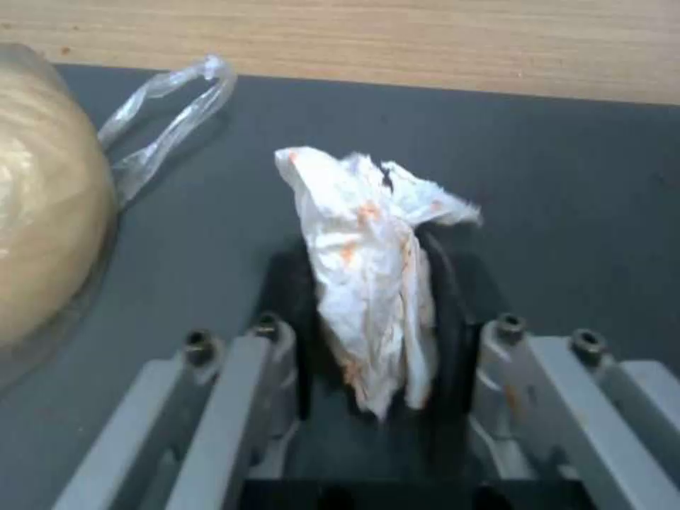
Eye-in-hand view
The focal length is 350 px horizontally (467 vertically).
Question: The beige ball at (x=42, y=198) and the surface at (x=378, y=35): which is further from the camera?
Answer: surface at (x=378, y=35)

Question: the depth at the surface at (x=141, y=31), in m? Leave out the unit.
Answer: 0.215

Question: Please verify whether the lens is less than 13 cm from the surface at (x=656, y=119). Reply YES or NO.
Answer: NO

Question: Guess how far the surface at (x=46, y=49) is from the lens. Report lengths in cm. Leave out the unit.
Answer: 19.9

